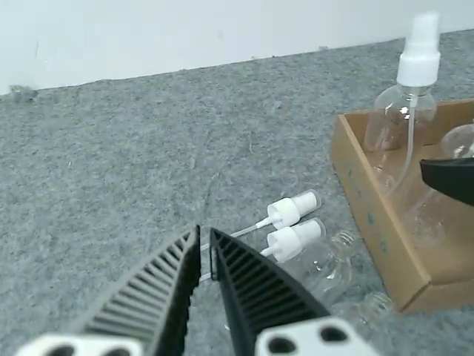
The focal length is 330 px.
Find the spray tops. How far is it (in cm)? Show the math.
Position in the image: (292, 210)
Endpoints: (270, 205), (281, 227)
Apparent size = √((281 − 270)² + (227 − 205)²) = 25 px
Physical size ≈ 2.1 cm
Distance from the camera = focal length × physical size / apparent size = 330 × 2.1 / 25 = 27.7 cm
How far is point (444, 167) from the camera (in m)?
0.19
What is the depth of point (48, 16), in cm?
40.2
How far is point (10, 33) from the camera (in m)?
0.41
